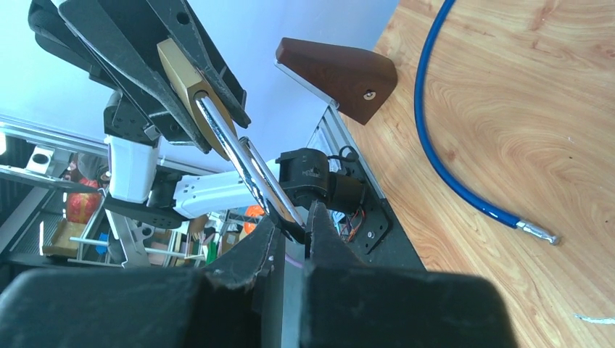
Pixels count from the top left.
Measured from the camera, the point at (x=241, y=97) is 8.4 inches away.
The point at (x=312, y=251) appears at a camera distance of 3.4 inches.
Measured from the camera, the point at (x=518, y=80) is 12.9 inches away.
In this image, the point at (x=183, y=263) is behind the point at (x=118, y=238) by roughly 136.5 inches.
